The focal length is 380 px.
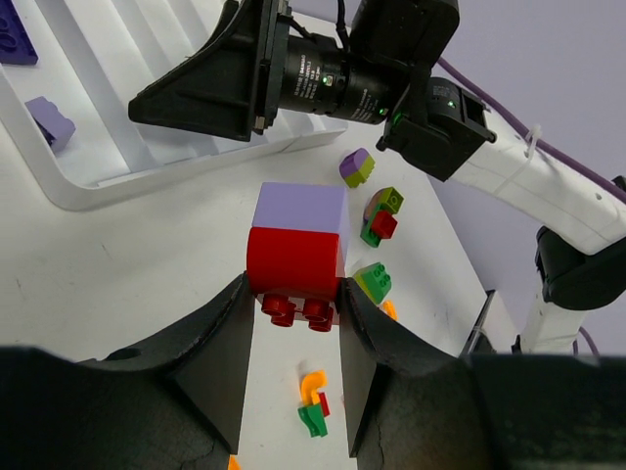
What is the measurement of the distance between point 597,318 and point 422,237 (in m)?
0.45

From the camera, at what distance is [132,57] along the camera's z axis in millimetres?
396

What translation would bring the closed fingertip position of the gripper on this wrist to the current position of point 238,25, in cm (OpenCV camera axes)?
(-4.0, -15.0, 8.8)

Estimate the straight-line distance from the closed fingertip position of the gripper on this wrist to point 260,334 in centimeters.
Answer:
26.1

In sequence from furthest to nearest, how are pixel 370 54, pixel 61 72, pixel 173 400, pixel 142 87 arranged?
1. pixel 142 87
2. pixel 61 72
3. pixel 370 54
4. pixel 173 400

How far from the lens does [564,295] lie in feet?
1.36

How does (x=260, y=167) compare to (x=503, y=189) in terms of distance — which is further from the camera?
(x=260, y=167)

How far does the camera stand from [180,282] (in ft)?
1.15

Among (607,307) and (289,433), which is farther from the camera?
(607,307)

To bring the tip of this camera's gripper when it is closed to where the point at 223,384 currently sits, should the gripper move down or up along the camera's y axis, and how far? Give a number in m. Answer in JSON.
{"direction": "down", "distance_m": 0.018}

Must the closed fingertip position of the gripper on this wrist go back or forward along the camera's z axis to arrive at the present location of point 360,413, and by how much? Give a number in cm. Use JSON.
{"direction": "back", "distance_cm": 6.9}

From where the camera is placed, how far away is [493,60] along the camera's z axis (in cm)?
77.0

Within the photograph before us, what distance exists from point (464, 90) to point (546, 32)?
1.777 feet

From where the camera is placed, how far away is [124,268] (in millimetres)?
318

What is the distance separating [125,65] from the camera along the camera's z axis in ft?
1.27

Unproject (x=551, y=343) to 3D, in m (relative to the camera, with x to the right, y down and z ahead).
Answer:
(0.327, 0.144, 0.517)

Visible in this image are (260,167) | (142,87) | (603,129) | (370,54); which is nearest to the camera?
(370,54)

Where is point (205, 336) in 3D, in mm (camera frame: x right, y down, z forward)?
(-24, 22, 86)

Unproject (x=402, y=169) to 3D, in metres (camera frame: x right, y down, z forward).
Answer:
(0.189, -0.141, 0.797)

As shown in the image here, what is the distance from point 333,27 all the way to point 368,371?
86.7 cm

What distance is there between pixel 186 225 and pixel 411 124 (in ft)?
0.75

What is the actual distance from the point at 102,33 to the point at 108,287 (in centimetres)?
26.0

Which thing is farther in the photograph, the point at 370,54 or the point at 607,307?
the point at 607,307

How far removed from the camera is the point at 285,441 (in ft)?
1.21

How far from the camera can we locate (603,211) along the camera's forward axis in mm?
350

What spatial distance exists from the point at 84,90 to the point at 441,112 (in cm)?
31.5

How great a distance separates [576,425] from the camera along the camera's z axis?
0.03 metres
